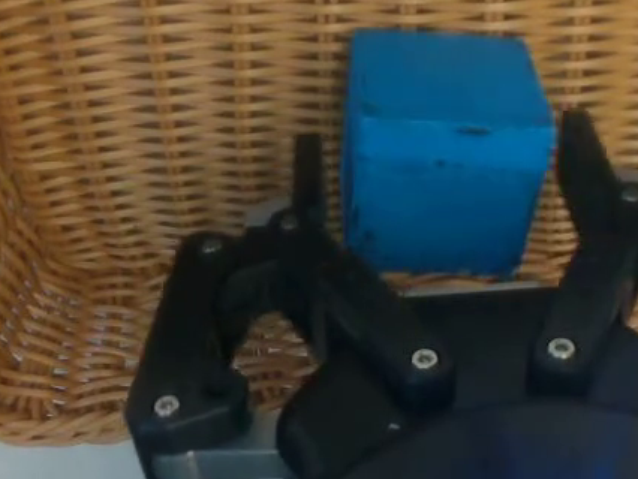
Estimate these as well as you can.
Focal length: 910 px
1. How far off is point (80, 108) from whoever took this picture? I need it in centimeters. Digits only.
28.4
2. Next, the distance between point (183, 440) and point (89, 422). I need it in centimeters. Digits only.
16.3
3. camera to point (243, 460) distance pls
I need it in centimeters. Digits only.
14.5
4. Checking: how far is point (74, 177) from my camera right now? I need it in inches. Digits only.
11.8
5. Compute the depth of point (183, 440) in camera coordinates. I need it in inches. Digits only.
5.6
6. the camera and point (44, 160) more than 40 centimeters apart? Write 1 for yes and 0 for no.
0
